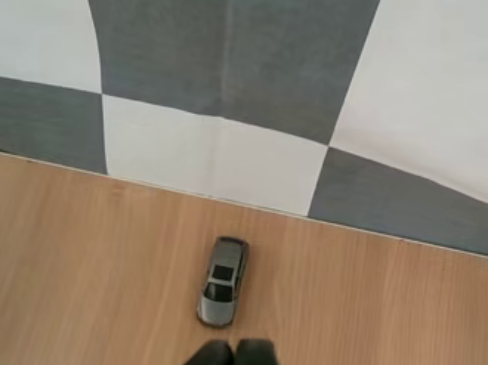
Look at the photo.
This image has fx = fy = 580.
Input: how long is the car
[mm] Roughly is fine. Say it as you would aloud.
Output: Sixty-four millimetres.
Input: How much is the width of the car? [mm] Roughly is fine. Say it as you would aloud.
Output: Twenty-five millimetres.
